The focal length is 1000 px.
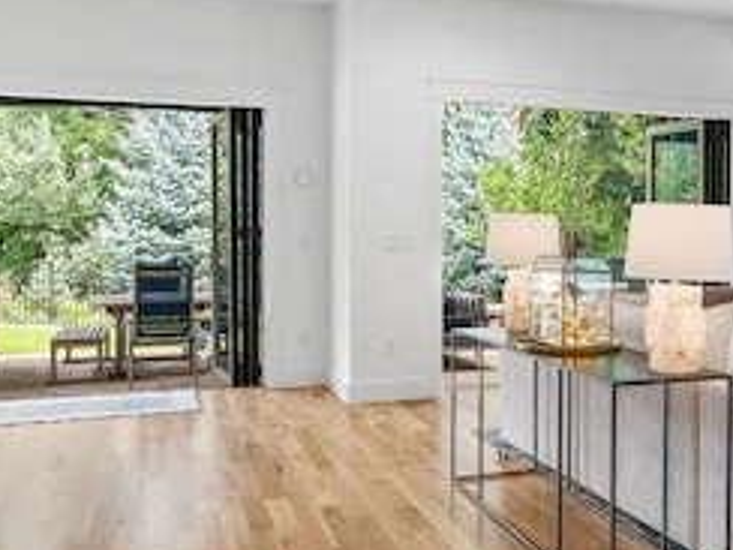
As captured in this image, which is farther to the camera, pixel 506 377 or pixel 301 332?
pixel 301 332

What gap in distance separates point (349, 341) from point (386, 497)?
2.50 metres

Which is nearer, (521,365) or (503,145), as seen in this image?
(521,365)

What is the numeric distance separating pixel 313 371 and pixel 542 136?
21.8 feet

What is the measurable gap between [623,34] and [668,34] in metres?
0.39

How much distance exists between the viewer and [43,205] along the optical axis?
44.5 feet

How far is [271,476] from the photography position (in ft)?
15.4

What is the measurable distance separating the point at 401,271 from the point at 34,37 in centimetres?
278

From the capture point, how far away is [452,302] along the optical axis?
1030 cm

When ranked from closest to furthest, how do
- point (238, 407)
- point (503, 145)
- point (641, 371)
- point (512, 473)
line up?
1. point (641, 371)
2. point (512, 473)
3. point (238, 407)
4. point (503, 145)

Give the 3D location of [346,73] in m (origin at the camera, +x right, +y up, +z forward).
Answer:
(-0.10, 1.33, 6.73)

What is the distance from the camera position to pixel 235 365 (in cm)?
758

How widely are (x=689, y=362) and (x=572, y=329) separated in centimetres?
59

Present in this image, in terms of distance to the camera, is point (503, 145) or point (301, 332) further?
point (503, 145)

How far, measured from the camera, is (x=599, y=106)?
716 cm

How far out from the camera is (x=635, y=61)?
23.5 ft

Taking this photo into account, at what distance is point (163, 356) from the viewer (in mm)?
9707

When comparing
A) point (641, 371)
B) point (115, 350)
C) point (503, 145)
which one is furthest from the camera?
point (503, 145)

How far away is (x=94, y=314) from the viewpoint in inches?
553

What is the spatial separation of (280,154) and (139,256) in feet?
19.1

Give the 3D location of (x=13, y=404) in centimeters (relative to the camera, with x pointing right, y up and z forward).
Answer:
(-214, -80, 683)

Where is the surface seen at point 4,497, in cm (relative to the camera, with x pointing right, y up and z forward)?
(-145, -92, 454)

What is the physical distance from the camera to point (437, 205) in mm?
6726
